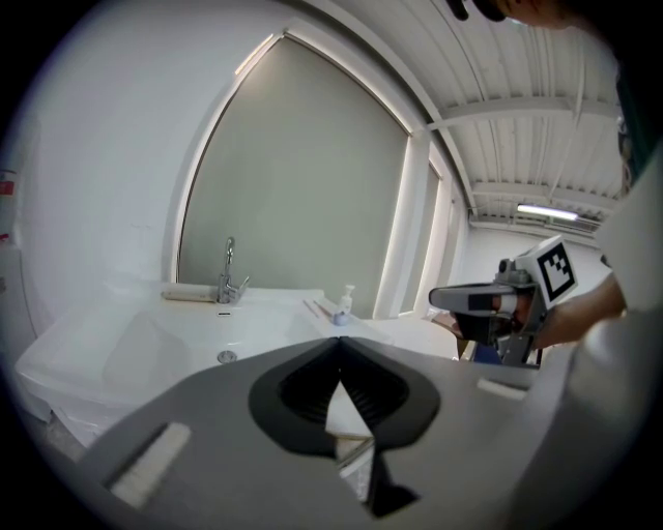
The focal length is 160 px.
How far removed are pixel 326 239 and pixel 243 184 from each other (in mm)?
582

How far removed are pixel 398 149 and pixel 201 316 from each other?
76.45 inches

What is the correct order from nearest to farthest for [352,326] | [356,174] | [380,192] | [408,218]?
[352,326], [356,174], [380,192], [408,218]

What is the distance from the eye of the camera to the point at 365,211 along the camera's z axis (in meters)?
1.180

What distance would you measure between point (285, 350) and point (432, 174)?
101.27 inches

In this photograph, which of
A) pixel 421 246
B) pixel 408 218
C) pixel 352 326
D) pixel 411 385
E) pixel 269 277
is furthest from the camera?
pixel 421 246

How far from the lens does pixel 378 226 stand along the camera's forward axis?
4.317 ft

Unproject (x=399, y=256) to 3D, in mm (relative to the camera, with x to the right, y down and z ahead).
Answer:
(626, -78, 1413)

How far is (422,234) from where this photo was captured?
1831 millimetres

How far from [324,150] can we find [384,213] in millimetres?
751

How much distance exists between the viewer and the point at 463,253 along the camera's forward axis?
2949mm

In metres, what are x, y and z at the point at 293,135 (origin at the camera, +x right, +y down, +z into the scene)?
(-0.227, -0.745, 0.732)

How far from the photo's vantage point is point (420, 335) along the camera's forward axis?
3.520 ft

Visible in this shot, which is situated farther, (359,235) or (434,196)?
(434,196)

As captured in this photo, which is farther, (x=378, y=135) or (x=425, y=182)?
(x=425, y=182)

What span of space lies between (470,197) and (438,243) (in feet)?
4.985

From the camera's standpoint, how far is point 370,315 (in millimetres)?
1519

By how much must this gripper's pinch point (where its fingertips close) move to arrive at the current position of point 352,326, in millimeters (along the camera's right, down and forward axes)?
(72, 203, 505)

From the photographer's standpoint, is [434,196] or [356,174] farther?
[434,196]

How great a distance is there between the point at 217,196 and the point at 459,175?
3.142 m

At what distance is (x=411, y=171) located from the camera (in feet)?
4.459

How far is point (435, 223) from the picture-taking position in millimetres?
2020

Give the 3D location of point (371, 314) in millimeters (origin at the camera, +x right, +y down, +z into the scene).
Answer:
(388, 507, 1524)

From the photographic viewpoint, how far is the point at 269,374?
0.060 metres

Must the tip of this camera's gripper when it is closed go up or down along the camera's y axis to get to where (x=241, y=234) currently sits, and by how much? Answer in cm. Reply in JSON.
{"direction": "up", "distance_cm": 20.3}

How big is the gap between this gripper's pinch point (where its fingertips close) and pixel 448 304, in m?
0.142

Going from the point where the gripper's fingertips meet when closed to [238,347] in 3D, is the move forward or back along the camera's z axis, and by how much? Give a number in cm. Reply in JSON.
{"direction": "forward", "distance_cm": 37.5}
